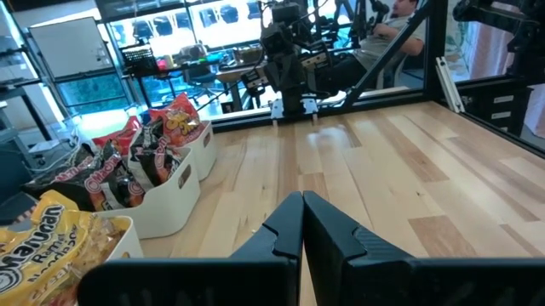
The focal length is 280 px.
The spot at (74, 35) appears at a camera distance of 311.9 cm.
The range from the camera to the spot at (438, 224) is 32.0 cm.
The spot at (523, 74) appears at a camera distance of 69.8 cm.
